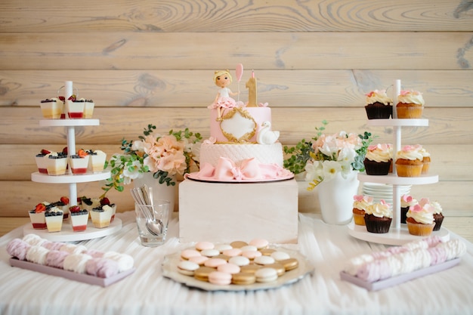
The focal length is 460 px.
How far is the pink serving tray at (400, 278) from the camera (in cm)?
108.9
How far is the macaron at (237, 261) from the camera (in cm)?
115.7
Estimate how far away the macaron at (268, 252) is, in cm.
125.0
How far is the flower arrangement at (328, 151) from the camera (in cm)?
166.1
